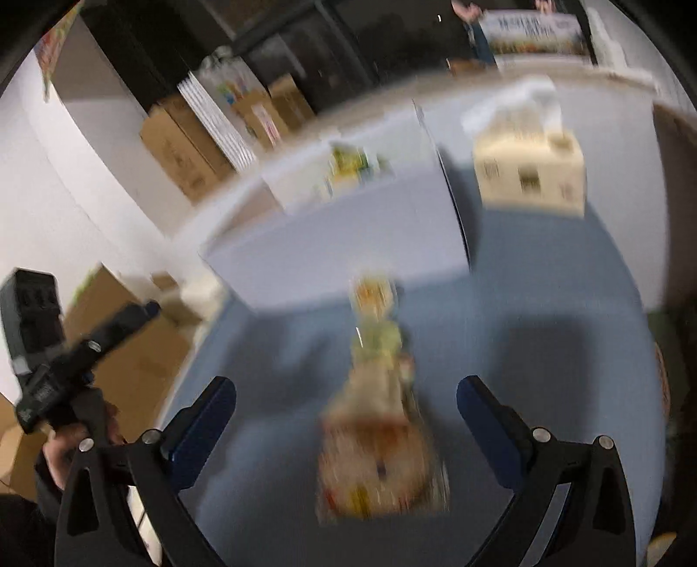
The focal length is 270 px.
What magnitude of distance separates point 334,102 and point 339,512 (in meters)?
1.099

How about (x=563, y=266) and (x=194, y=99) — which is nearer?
(x=563, y=266)

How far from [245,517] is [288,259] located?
10.26 inches

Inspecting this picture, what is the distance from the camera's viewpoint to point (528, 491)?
0.135 feet

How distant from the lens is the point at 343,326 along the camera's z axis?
0.272 m

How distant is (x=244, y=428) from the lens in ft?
0.802

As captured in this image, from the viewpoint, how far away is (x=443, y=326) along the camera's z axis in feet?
0.707

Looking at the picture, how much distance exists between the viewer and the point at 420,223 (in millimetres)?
211

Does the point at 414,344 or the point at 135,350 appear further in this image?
the point at 135,350

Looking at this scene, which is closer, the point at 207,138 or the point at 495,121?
the point at 495,121

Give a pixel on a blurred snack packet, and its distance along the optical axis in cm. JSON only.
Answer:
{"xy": [379, 462], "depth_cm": 14.9}

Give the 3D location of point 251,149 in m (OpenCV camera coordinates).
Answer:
(-0.298, -0.493, 0.734)

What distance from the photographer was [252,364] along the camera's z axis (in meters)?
0.302

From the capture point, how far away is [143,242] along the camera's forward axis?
88.1cm

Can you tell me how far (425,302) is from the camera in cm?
24.0

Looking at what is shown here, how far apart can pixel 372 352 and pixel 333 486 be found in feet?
0.355

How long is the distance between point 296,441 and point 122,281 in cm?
141.2

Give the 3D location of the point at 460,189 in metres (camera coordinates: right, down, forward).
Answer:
(0.164, -0.158, 0.328)
